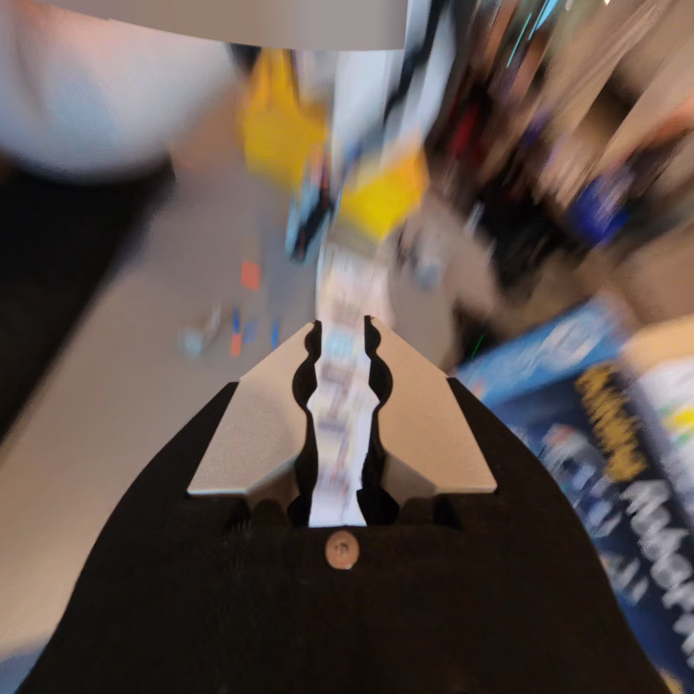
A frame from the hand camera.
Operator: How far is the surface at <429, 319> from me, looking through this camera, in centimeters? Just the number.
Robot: 54.3
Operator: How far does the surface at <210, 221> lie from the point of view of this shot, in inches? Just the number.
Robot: 14.8
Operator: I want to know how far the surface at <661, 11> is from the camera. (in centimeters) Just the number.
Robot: 390.9
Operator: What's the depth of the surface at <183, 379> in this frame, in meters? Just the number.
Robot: 0.278
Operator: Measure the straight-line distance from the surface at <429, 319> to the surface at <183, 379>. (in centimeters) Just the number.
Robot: 41.5
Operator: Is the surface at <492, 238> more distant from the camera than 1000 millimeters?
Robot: yes
